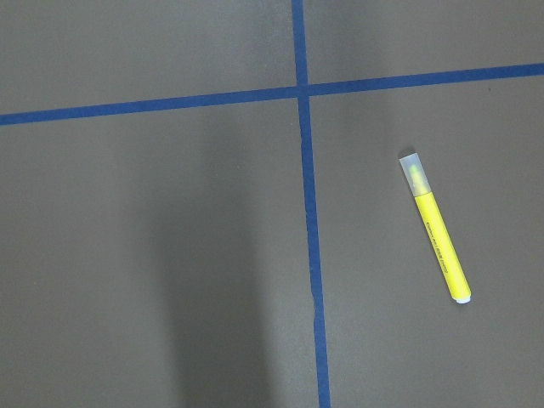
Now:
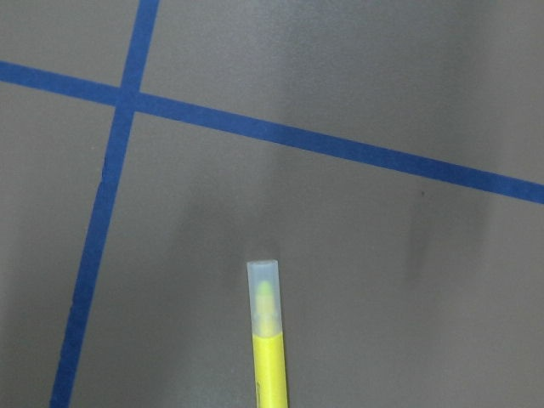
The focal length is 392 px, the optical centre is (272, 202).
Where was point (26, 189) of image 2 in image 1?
[262, 158]
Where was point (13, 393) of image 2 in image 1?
[287, 272]
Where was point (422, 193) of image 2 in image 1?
[488, 88]
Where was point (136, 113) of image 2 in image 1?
[310, 97]
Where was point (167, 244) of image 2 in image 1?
[348, 164]
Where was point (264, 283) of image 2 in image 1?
[413, 166]
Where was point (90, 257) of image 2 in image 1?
[308, 184]
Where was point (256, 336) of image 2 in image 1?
[417, 196]
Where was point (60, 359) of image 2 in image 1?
[308, 245]
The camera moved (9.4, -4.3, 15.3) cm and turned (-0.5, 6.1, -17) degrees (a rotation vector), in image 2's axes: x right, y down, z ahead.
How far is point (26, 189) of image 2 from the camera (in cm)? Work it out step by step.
Same point in image 1: (262, 158)
Lens distortion: small
Corrected for the turn = (262, 158) rotated by (0.5, -6.1, 17) degrees = (235, 147)
Shift in x = 235 − 26 = 209 px
Pixels from centre = 235 − 272 = -37 px
Depth = (focal length × move right − pixels from centre × move ahead) / shift = (392 × 9.4 − (-37) × 15.3) / 209 = (3684.8 − (-566.1)) / 209 = 4250.9 / 209 = 20.3 cm
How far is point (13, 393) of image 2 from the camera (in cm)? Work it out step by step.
Same point in image 1: (287, 272)
Lens distortion: small
Corrected for the turn = (287, 272) rotated by (0.5, -6.1, 17) degrees = (225, 264)
Shift in x = 225 − 13 = 212 px
Pixels from centre = 225 − 272 = -47 px
Depth = (focal length × move right − pixels from centre × move ahead) / shift = (392 × 9.4 − (-47) × 15.3) / 212 = (3684.8 − (-719.1)) / 212 = 4403.9 / 212 = 20.8 cm
